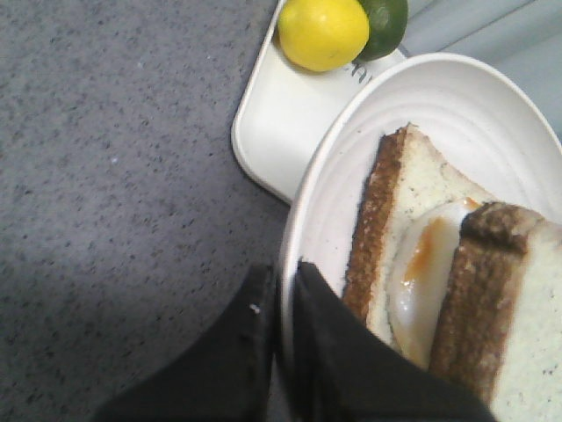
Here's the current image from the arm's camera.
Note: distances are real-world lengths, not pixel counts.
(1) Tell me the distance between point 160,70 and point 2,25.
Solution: 3.5 inches.
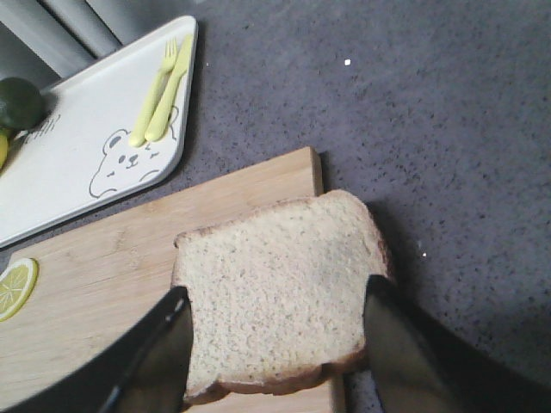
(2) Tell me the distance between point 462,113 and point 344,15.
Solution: 6.9 inches.
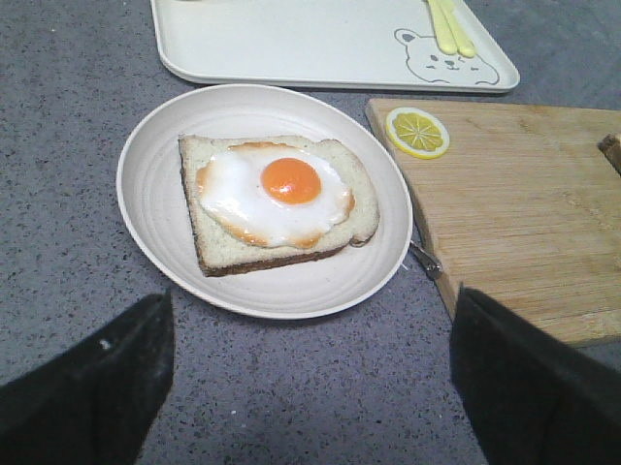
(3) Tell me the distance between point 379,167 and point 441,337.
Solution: 5.2 inches.
